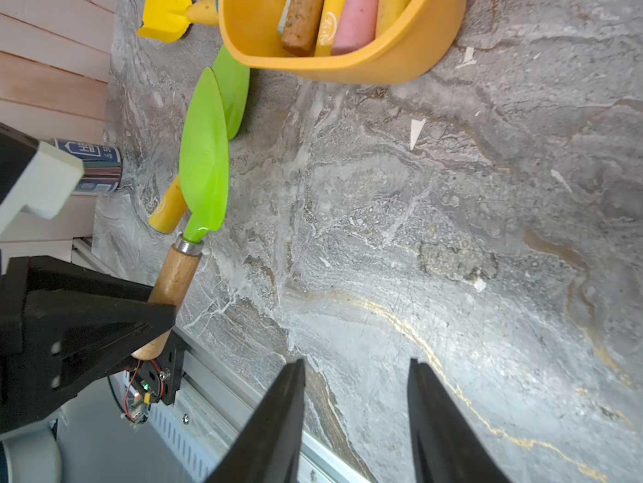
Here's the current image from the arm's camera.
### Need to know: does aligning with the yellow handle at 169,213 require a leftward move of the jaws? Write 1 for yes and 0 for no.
1

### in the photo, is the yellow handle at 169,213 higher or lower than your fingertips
Higher.

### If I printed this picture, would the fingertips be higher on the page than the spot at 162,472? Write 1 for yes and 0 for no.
1.

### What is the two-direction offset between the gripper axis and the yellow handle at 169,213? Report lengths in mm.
193 mm left; 60 mm down.

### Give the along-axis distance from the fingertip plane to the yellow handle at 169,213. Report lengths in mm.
About 210 mm.

